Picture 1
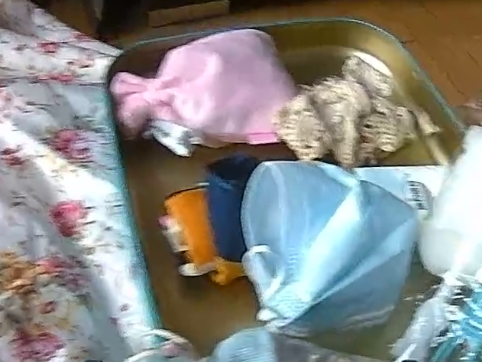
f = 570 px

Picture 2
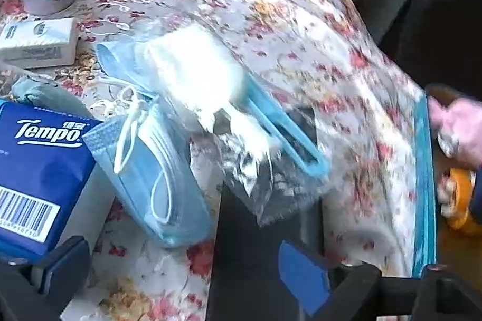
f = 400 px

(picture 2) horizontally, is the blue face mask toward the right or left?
Left

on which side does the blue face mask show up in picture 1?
Right

